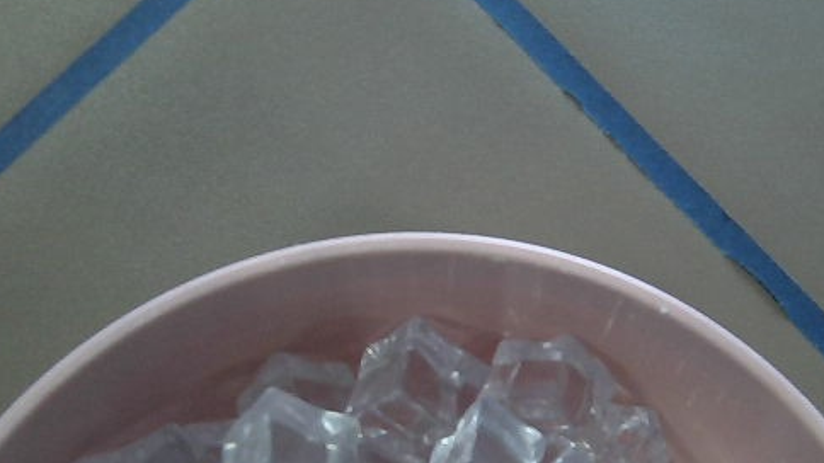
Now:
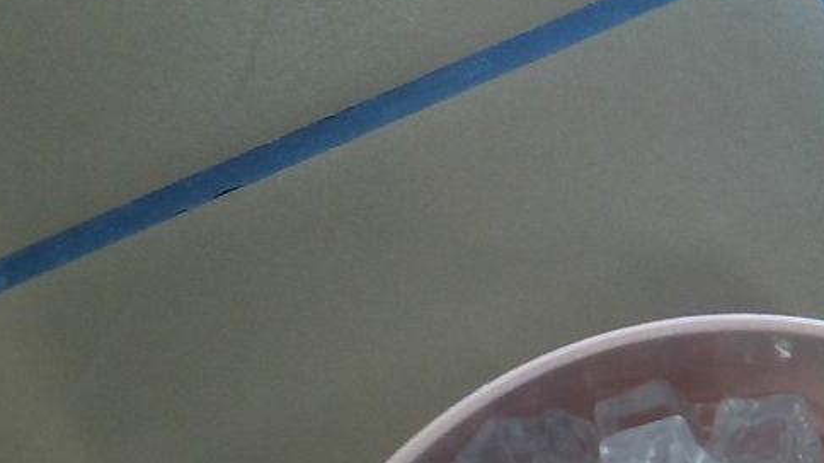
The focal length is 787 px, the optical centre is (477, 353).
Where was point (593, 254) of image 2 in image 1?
[243, 243]
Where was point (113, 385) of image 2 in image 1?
out of view
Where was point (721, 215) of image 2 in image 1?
[357, 158]
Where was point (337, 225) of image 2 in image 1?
out of view
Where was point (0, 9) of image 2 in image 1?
out of view
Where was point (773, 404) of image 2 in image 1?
[404, 336]
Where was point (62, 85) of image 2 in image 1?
out of view
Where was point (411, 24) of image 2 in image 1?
out of view
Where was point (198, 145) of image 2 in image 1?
out of view
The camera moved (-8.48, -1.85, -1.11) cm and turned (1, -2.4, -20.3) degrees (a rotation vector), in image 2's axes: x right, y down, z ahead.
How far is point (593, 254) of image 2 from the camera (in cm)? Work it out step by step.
Same point in image 1: (243, 243)
Lens distortion: small
Corrected for the turn = (243, 243) rotated by (-1, 2.4, 20.3) degrees = (328, 190)
Disparity in x = 328 - 593 = -265 px
Pixels from centre = 328 - 477 = -149 px
Depth = (focal length × move right - pixels from centre × move ahead) / disparity = (787 × (-8.48) - (-149) × (-1.11)) / (-265) = (-6673.76 - 165.39) / (-265) = -6839.15 / (-265) = 25.8 cm
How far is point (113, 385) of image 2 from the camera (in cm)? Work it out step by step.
Same point in image 1: out of view, so can't triangulate
Depth by eye ≈ 25.4 cm
